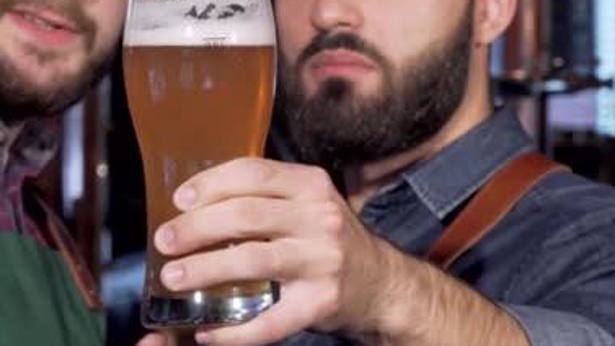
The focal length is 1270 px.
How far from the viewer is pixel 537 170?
1.84m

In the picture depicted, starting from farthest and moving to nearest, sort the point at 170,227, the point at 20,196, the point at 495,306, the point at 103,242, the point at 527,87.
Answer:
the point at 103,242 → the point at 527,87 → the point at 20,196 → the point at 495,306 → the point at 170,227

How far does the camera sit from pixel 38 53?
5.80 ft

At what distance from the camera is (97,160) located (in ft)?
14.8

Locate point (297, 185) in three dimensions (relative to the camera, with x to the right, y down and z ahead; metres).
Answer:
(-0.01, 0.01, 1.04)

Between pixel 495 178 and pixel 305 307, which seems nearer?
pixel 305 307

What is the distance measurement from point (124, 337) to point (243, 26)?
3.80m

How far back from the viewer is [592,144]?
451 centimetres

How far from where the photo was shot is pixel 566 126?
6.68m

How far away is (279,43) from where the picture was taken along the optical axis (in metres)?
2.08

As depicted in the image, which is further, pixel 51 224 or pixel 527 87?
pixel 527 87

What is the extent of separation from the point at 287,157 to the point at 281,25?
6.97ft

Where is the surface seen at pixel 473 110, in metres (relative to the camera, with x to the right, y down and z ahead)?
(0.27, -0.10, 2.11)

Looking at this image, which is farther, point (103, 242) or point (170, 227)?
point (103, 242)

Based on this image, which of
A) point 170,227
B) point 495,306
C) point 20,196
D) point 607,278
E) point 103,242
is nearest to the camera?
point 170,227

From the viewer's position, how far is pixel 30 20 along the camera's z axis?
5.82 feet

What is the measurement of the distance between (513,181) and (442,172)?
0.45 feet

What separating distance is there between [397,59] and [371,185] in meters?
0.22

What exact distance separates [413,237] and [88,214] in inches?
108

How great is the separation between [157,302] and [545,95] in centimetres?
265

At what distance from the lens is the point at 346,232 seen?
1.07m

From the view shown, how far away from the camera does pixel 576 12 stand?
532cm

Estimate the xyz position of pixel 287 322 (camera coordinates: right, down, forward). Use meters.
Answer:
(-0.02, 0.12, 1.05)
